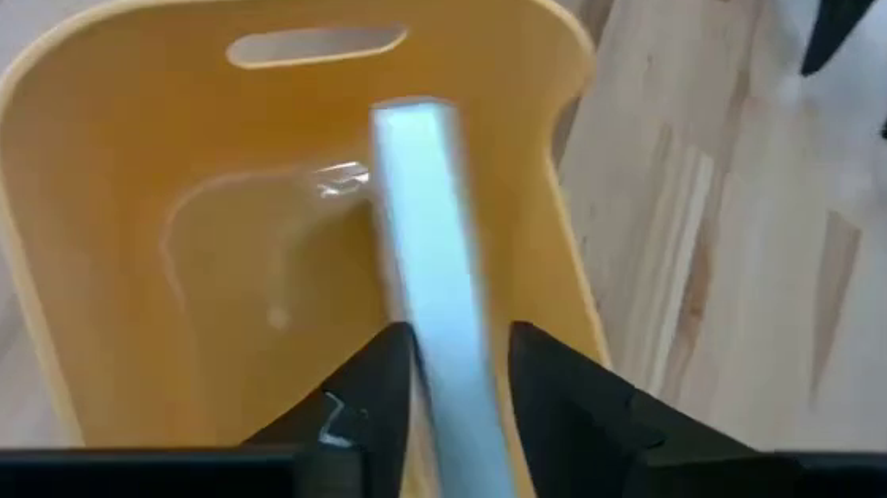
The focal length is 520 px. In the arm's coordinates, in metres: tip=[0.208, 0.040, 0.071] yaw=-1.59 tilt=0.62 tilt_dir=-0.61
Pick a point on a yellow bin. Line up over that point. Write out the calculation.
Yellow bin: at (103, 208)
Going straight down, the gripper lands at: (469, 349)
Gap right in the image ≈ -0.081 m
Gap up in the image ≈ 0.036 m
Image right, in the arm's axes = (cos(yaw), sin(yaw)) = (cos(-1.59), sin(-1.59)) = (-0.019, -1.000)
Image up, in the arm's axes = (-sin(yaw), cos(yaw)) = (1.000, -0.019)
Move = gap right × image right + gap up × image up = -0.081 × (-0.019, -1.000) + 0.036 × (1.000, -0.019) = (0.038, 0.080) m
Goal = tip + move = (0.208, 0.040) + (0.038, 0.080) = (0.246, 0.120) m
Length of the move = √(0.038² + 0.080²) = 0.089 m
Already lined up (within 0.02 m)? 0.089 ≥ 0.02, so no
